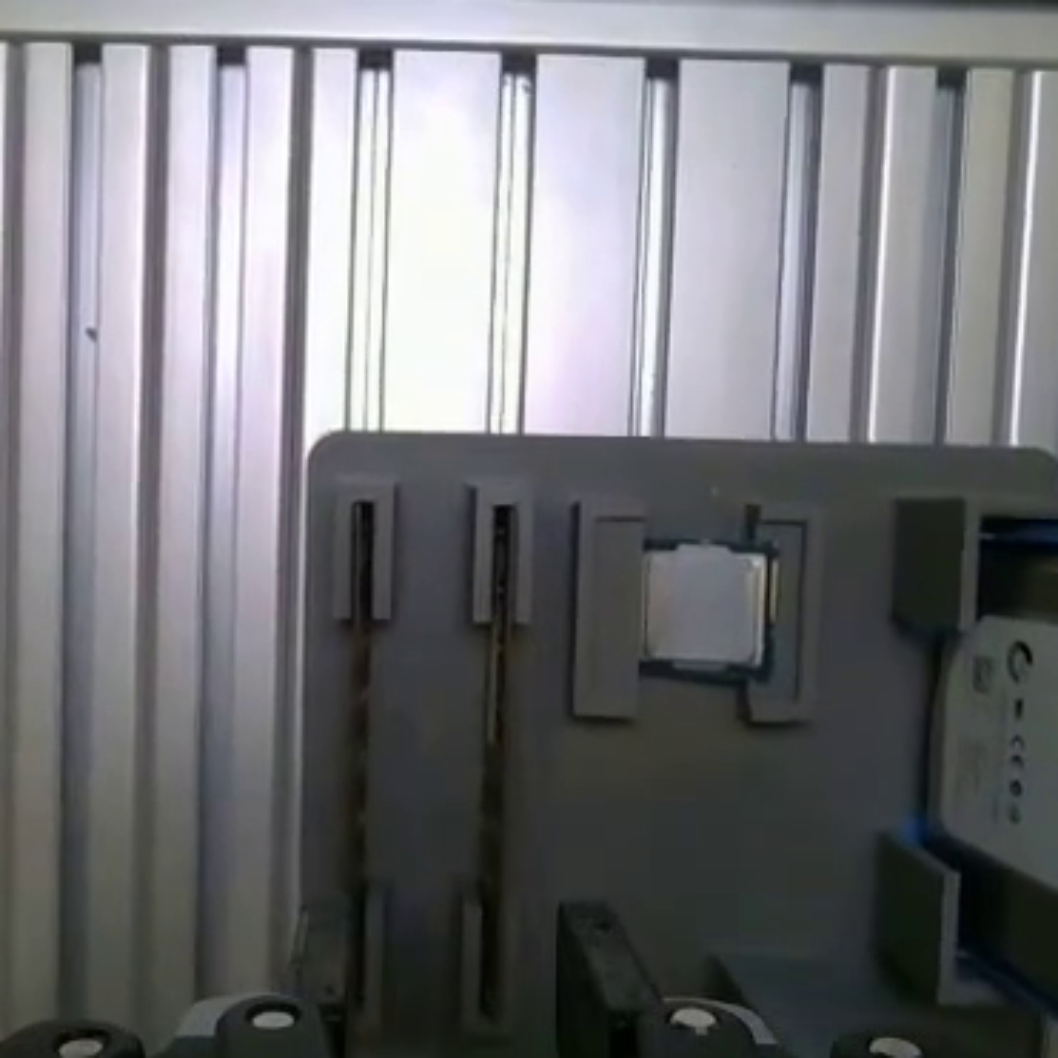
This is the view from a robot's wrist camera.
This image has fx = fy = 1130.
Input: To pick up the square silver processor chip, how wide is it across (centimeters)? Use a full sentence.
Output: A gripper closing on the square silver processor chip needs an opening of about 3.1 centimeters.
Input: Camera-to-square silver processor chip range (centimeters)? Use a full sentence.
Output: In this image, the depth of the square silver processor chip is roughly 29.7 centimeters.
